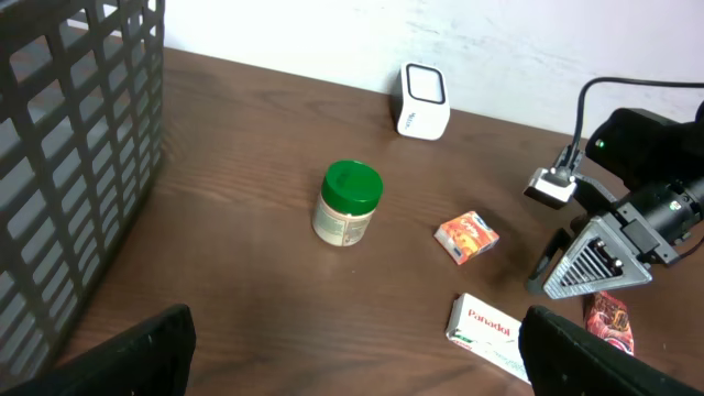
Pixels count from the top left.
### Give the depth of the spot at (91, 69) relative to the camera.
approximately 0.21 meters

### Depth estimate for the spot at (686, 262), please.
approximately 0.60 meters

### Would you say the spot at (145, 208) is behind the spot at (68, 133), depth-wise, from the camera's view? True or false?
true

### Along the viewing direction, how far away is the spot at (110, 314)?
approximately 0.31 meters

